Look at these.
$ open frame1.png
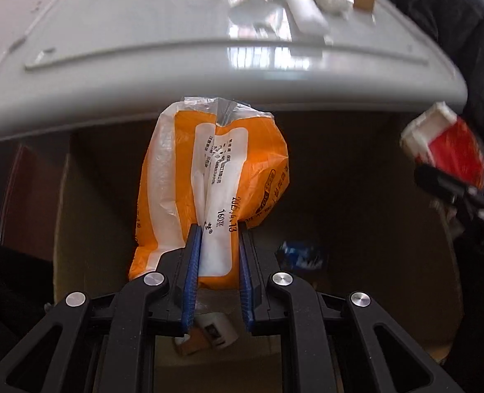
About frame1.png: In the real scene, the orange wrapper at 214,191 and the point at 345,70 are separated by 168 millimetres, point to point.
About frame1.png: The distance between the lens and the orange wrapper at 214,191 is 114 millimetres.
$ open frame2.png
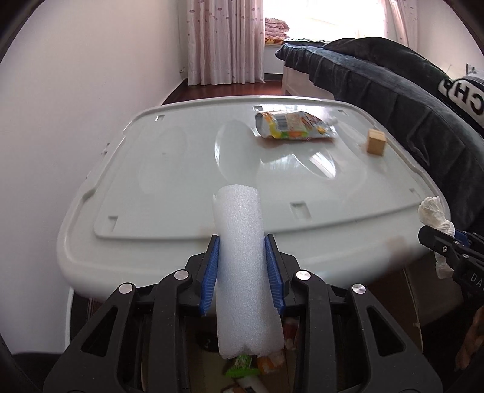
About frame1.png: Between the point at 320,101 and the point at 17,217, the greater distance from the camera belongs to the point at 17,217.
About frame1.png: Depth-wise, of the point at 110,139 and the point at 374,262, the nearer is the point at 110,139.
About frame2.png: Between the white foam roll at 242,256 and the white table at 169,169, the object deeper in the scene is the white table.
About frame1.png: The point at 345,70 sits 191 millimetres from the camera.
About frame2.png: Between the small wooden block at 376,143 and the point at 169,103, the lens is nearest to the small wooden block at 376,143.
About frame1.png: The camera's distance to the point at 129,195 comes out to 331 millimetres.
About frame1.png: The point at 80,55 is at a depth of 169 millimetres.
